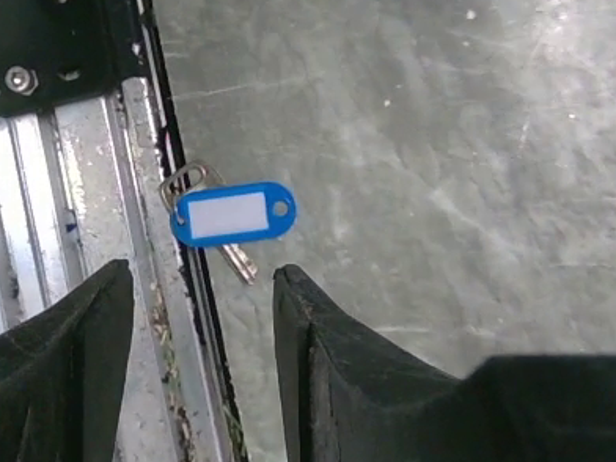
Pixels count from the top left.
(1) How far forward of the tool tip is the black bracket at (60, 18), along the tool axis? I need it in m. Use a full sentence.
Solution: Only counting the approach direction, the black bracket at (60, 18) is forward of the fingertip plane by 0.126 m.
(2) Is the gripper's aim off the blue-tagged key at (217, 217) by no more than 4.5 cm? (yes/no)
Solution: No
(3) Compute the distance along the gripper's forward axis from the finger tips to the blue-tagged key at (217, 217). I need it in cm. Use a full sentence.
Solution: Along the tool axis, the blue-tagged key at (217, 217) sits beyond the tool tip by 6.7 cm.
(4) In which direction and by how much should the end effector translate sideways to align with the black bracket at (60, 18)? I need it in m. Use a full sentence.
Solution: The horizontal offset in the image from the tool tip to the black bracket at (60, 18) is 0.063 m left.
